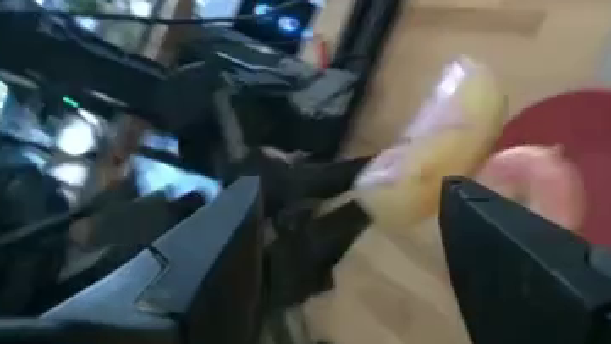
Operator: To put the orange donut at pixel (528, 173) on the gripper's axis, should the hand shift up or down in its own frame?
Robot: Down.
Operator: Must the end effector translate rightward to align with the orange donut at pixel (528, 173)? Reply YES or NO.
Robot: YES.
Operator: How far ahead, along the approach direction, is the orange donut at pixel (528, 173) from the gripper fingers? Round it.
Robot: 25 cm.
